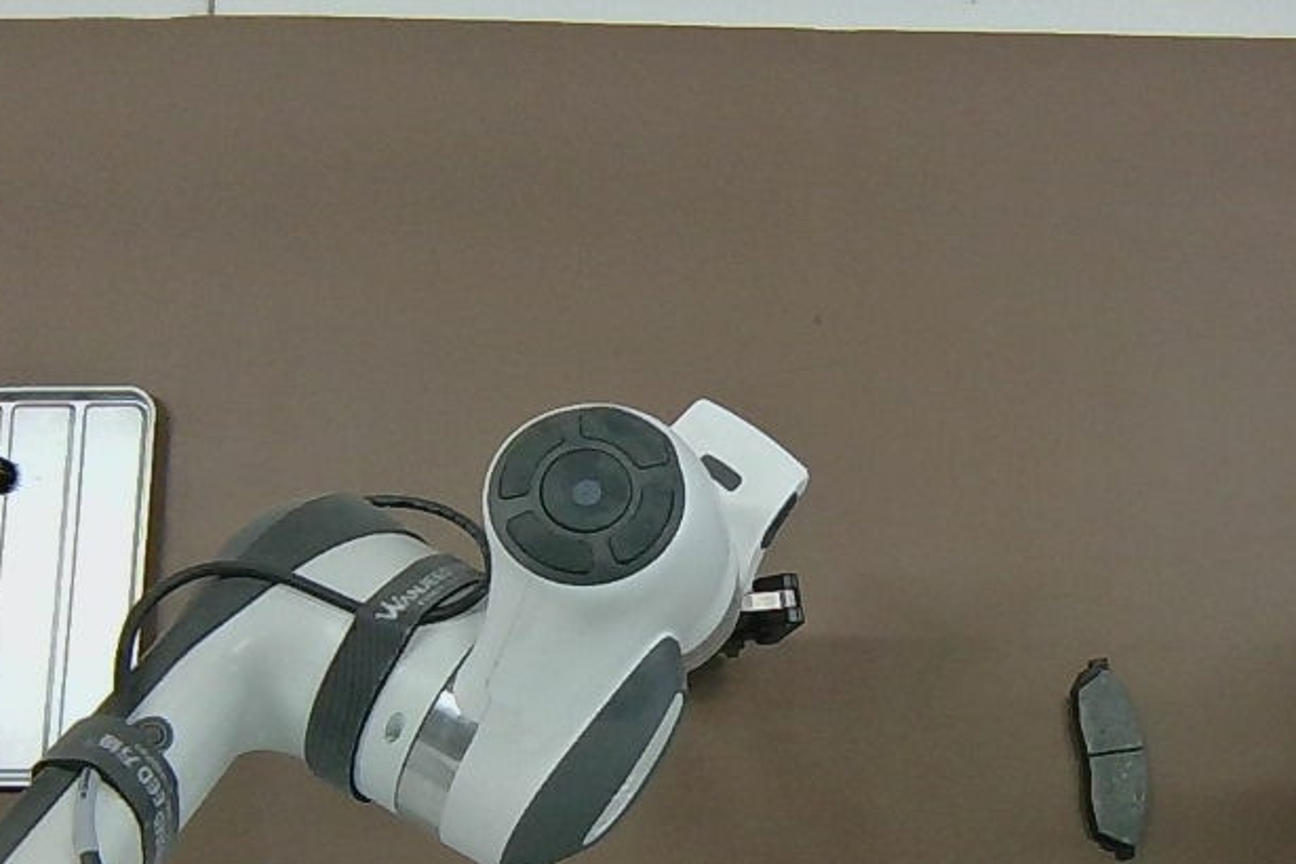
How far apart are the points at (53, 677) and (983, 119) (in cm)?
66.5
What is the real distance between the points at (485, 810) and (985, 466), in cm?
45.4
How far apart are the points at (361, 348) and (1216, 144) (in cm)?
55.6
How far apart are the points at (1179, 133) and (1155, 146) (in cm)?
1.7
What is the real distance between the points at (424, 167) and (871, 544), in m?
0.37
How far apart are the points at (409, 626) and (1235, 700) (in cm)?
53.1
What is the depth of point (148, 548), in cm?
86.8
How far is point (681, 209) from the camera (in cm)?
91.9
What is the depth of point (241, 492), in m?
0.88
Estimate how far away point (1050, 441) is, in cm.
89.6
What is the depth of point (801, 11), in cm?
93.2
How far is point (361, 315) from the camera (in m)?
0.90
